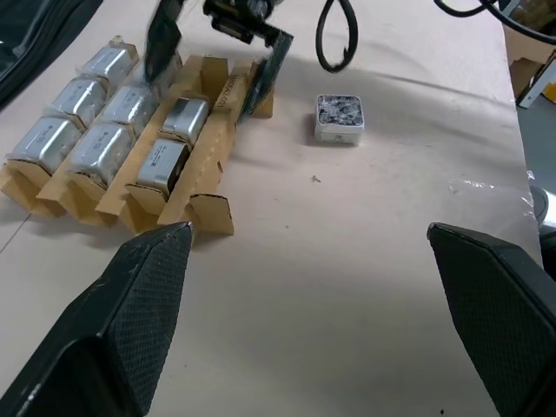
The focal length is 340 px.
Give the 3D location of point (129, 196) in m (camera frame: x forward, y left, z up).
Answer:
(0.226, 0.098, 0.008)

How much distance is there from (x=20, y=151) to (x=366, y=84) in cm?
30.8

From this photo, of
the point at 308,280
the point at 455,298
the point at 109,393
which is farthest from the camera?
the point at 308,280

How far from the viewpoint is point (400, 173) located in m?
0.290

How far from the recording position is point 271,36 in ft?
0.842

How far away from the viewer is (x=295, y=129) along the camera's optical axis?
315mm

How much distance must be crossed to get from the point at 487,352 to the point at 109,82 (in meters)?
0.310

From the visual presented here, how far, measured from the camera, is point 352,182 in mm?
283

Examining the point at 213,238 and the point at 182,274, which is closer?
the point at 182,274

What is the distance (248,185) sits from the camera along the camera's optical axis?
0.278 metres

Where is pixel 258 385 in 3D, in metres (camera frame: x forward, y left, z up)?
(0.196, 0.011, -0.102)

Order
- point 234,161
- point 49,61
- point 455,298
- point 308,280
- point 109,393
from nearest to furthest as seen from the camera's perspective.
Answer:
1. point 109,393
2. point 455,298
3. point 308,280
4. point 234,161
5. point 49,61

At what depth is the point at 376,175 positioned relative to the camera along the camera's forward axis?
288mm

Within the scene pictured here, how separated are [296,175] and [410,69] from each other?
0.651ft

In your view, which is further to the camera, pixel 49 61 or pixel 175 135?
pixel 49 61

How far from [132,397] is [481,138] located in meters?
0.351

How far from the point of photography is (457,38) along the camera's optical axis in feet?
1.340

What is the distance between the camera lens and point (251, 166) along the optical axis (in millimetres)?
289

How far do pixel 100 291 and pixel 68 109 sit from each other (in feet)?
0.808

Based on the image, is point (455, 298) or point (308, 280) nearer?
point (455, 298)

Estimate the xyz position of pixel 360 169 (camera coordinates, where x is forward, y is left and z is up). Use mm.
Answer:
(291, -70, 33)

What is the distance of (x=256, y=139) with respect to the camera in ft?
1.007

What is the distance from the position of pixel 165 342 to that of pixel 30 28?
0.397 metres
